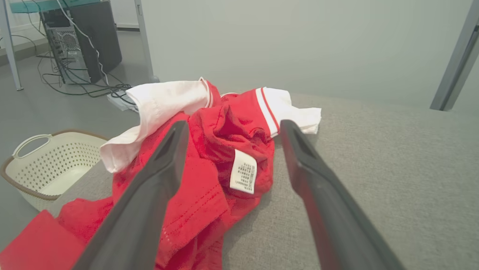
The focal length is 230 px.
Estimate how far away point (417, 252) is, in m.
0.188
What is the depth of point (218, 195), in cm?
15.4
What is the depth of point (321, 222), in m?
0.064
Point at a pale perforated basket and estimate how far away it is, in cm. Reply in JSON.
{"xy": [43, 172], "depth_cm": 71.5}
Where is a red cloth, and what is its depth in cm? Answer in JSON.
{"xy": [208, 206], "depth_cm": 14.8}
